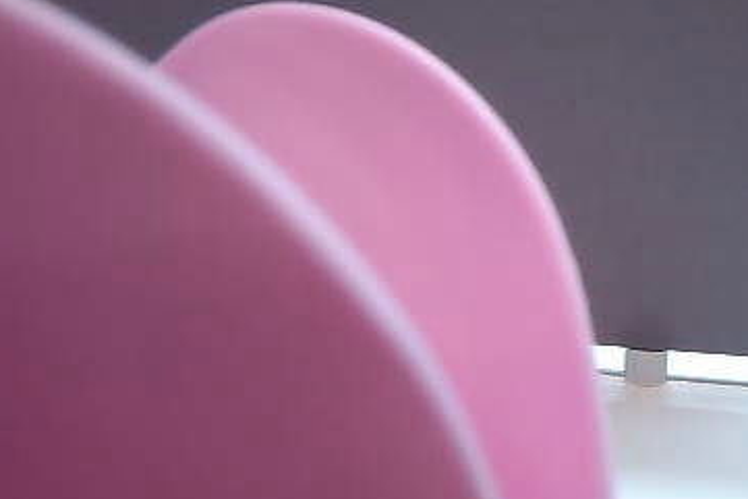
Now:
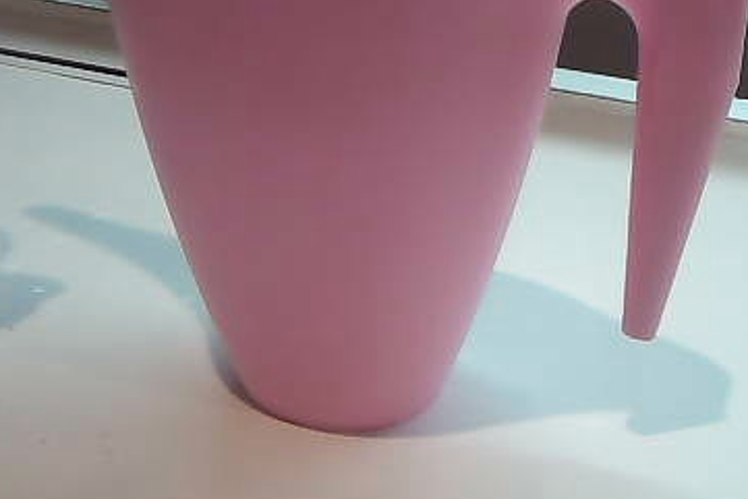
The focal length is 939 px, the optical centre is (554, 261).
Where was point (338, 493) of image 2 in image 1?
out of view
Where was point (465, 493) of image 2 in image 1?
out of view
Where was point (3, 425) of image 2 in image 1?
out of view
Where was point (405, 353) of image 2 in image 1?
out of view
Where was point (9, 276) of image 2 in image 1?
out of view
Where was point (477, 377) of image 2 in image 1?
out of view
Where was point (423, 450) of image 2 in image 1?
out of view
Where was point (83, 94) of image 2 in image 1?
out of view
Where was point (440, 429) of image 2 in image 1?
out of view
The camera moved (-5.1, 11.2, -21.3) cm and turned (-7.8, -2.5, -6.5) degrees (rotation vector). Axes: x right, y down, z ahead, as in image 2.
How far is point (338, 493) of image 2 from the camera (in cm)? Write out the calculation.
Same point in image 1: out of view, so can't triangulate
Depth ≈ 33.2 cm
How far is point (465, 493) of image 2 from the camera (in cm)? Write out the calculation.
Same point in image 1: out of view, so can't triangulate
Depth ≈ 33.8 cm
